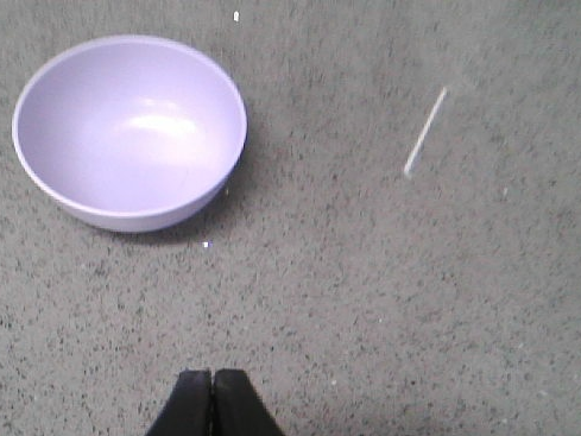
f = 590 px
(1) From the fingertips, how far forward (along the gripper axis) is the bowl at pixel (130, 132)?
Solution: Roughly 29.4 centimetres.
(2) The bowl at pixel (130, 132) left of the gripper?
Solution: Yes
